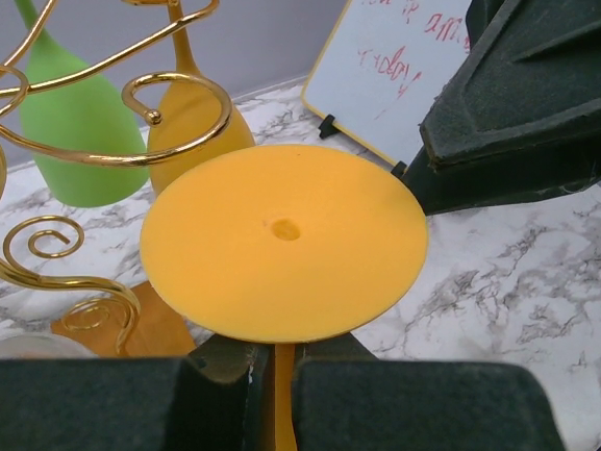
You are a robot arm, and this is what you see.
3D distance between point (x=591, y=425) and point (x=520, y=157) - 39 cm
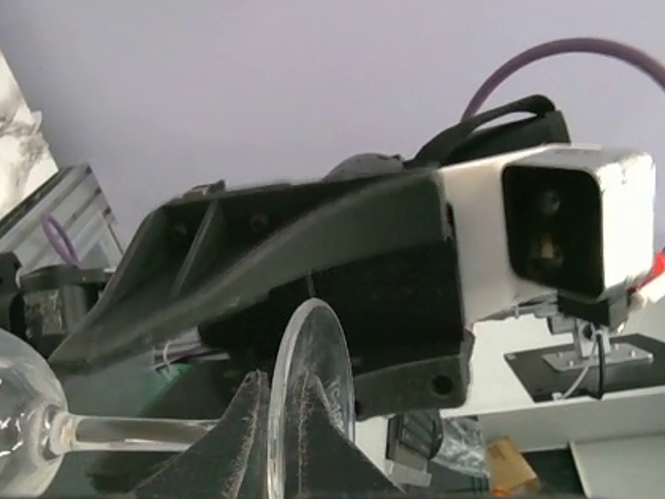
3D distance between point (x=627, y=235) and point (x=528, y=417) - 297 cm
